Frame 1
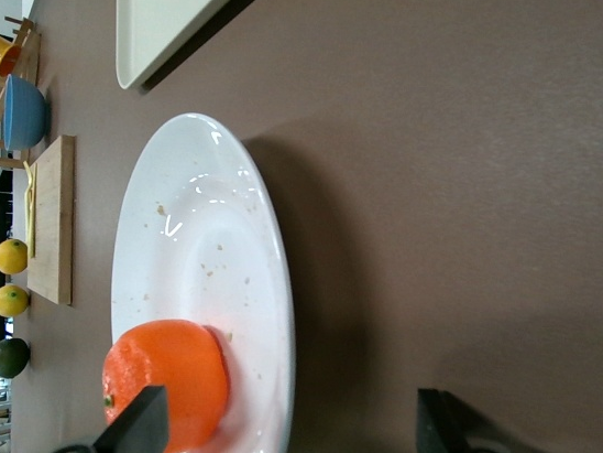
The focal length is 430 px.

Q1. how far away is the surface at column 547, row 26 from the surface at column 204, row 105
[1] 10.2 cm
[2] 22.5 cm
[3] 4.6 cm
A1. [2]

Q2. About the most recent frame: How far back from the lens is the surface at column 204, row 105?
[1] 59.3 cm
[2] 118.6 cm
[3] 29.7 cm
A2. [3]

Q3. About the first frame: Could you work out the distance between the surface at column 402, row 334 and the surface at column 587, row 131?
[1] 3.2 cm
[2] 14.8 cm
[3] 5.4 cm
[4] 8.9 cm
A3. [4]

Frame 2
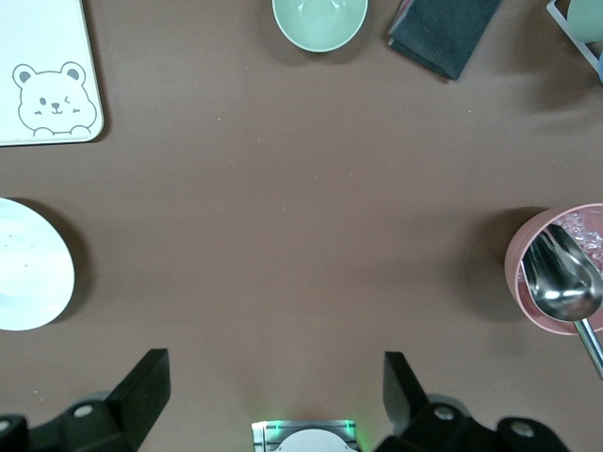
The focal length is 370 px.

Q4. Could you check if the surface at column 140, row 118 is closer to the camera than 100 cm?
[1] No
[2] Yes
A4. [2]

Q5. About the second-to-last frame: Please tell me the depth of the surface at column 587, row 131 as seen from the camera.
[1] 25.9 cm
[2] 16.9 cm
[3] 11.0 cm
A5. [3]

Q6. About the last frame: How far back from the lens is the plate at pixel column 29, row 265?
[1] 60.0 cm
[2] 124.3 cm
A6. [1]

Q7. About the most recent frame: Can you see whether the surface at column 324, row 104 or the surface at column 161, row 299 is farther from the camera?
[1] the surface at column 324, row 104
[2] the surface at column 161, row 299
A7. [2]

